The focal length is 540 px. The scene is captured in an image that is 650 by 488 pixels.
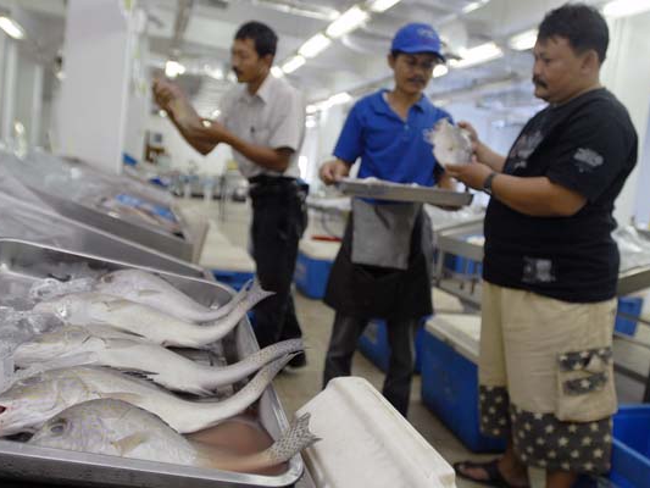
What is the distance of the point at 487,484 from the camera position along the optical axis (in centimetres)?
218

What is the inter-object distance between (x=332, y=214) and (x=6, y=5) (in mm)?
6026

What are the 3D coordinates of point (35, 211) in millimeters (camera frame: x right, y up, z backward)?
(-851, 95, -1597)

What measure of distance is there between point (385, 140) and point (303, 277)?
351 cm

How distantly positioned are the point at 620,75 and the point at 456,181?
4800mm

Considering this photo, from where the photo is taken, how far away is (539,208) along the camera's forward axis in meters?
1.62

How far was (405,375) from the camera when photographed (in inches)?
86.7

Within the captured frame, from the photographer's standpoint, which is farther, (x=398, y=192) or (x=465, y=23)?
(x=465, y=23)

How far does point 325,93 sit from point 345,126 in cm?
1486

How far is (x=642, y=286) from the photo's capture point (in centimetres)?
312

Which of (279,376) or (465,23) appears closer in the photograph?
(279,376)

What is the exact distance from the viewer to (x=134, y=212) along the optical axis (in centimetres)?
225

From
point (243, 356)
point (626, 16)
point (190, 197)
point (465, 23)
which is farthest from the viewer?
point (190, 197)

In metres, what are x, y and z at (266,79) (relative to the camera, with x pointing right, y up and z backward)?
(-0.28, 0.79, -2.61)

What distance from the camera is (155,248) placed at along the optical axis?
200cm

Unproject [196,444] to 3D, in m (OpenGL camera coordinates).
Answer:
(-0.15, -0.24, -0.64)

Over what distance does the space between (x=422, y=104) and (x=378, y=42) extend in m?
6.31

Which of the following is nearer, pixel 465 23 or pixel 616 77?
pixel 616 77

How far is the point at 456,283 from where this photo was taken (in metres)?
6.83

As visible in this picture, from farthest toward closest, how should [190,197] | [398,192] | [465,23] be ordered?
[190,197], [465,23], [398,192]

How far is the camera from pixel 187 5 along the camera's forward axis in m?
8.13

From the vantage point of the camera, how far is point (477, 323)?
2.74 metres

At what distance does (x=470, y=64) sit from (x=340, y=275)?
755 centimetres
